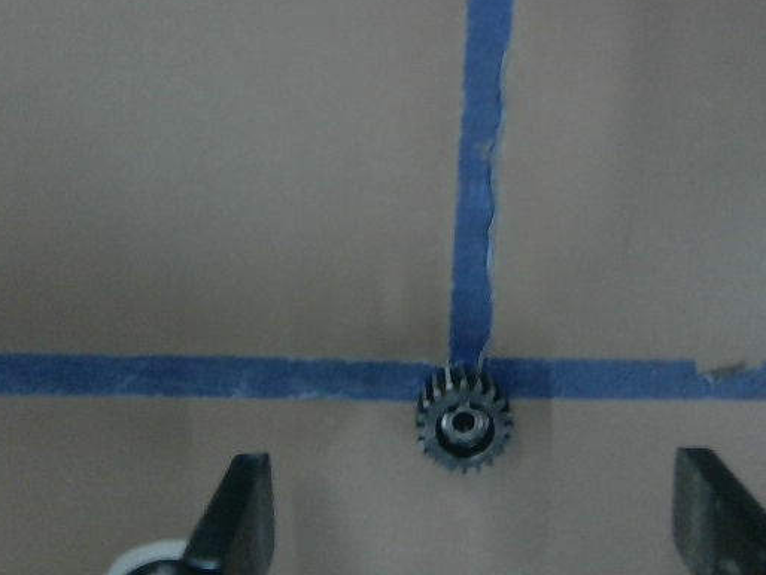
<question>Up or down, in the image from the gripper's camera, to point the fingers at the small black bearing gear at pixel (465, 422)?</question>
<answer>Up</answer>
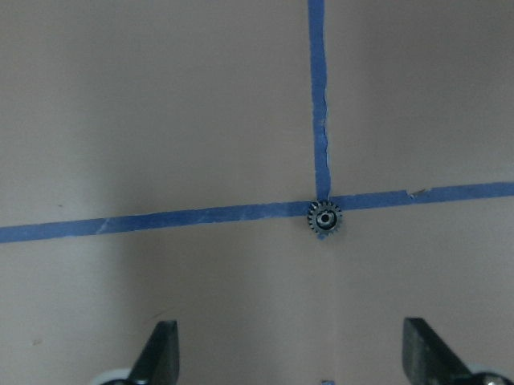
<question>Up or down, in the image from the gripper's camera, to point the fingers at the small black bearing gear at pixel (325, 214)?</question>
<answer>Up</answer>
